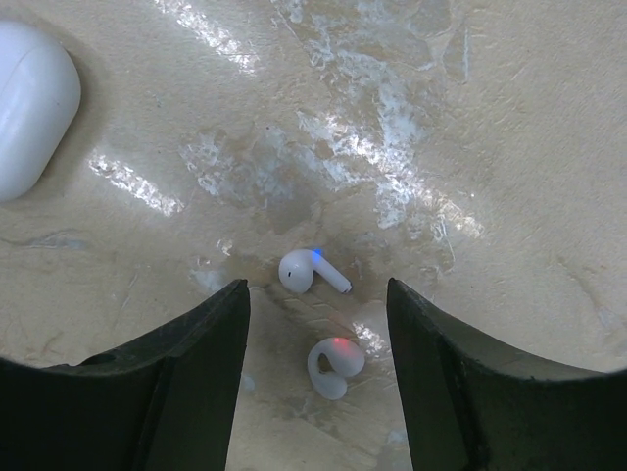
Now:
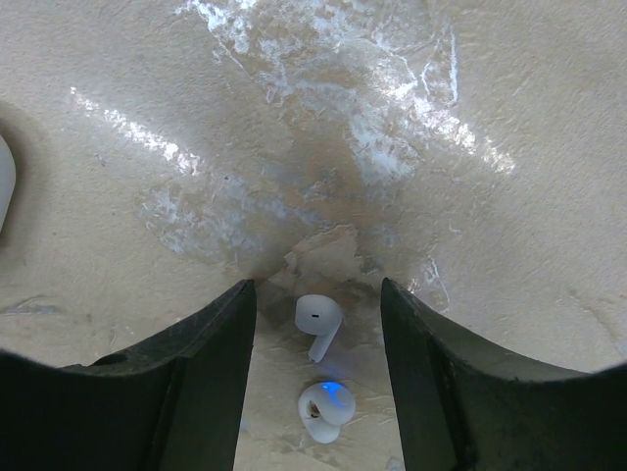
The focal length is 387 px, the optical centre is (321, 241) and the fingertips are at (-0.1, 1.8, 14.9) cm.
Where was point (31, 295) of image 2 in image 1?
[61, 228]
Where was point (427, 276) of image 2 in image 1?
[436, 234]
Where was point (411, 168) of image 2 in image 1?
[428, 133]
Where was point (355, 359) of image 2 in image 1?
[366, 316]
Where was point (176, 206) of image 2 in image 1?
[219, 150]
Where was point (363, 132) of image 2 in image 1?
[390, 99]
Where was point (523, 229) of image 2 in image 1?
[519, 196]
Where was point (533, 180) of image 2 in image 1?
[527, 153]
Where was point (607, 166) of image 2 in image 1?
[587, 146]
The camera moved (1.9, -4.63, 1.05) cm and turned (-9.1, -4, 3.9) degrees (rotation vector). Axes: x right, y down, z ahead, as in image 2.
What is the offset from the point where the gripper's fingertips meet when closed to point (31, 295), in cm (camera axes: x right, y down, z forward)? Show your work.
In image 1: (61, 228)
Lens distortion: small
Without the rotation = (61, 228) rotated by (9.1, 4, -3.9) degrees = (93, 184)
Parallax in y = 184 - 295 = -111 px
Pixels from centre = 184 - 241 = -57 px
Depth = (focal length · move down - pixels from centre · move ahead) / parallax = (387 · (-4.63) - (-57) · 1.05) / (-111) = (-1791.81 - (-59.85)) / (-111) = -1731.96 / (-111) = 15.6 cm
Right of the camera ≈ -11.9 cm
Down from the camera ≈ 2.2 cm
From the fingertips = (right, down, depth) - fingertips = (-11.9, 2.2, 15.6) - (-0.1, 1.8, 14.9) = (-11.8, 0.4, 0.7) cm
Between the fingers? no
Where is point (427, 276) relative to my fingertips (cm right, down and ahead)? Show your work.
In image 1: (436, 234)
Lens distortion: small
Without the rotation = (436, 234) rotated by (9.1, 4, -3.9) degrees = (466, 162)
Parallax in y = 162 - 276 = -114 px
Pixels from centre = 162 - 241 = -79 px
Depth = (focal length · move down - pixels from centre · move ahead) / parallax = (387 · (-4.63) - (-79) · 1.05) / (-114) = (-1791.81 - (-82.95)) / (-114) = -1708.86 / (-114) = 15.0 cm
Right of the camera = (x - centre x) · depth / focal length = (427 - 321) · 15.0 / 387 = 4.1 cm
Down from the camera = (y - centre y) · depth / focal length = (276 - 241) · 15.0 / 387 = 1.4 cm
From the fingertips = (right, down, depth) - fingertips = (4.1, 1.4, 15.0) - (-0.1, 1.8, 14.9) = (4.2, -0.4, 0.1) cm
Between the fingers? maybe
